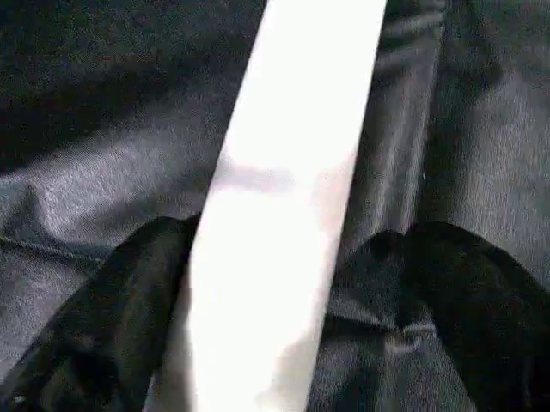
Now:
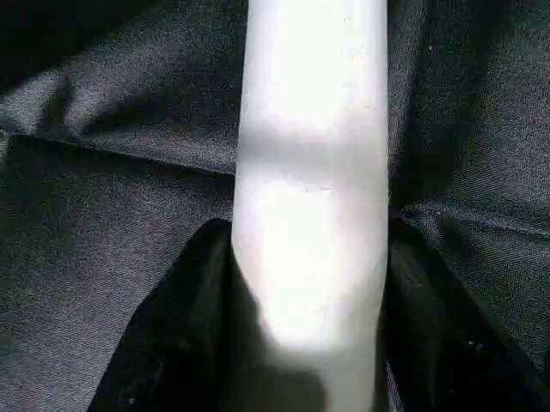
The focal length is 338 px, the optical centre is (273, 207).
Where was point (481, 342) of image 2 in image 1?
on the gripper
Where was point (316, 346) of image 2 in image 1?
out of view
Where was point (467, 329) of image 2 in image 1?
on the gripper
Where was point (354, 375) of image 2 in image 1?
out of view
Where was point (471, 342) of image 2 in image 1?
on the gripper
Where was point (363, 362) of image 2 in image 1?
out of view
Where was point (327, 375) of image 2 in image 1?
out of view
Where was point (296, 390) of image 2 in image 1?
out of view
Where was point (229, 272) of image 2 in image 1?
on the gripper
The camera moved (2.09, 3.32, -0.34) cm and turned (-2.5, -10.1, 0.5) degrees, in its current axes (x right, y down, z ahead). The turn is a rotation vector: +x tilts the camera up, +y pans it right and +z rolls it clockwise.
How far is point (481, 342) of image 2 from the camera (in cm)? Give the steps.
Same point in image 1: it moves with the camera, so can't triangulate
Estimated depth ≈ 5.8 cm
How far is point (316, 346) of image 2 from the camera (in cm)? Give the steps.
Same point in image 1: out of view, so can't triangulate
Estimated depth ≈ 7.2 cm
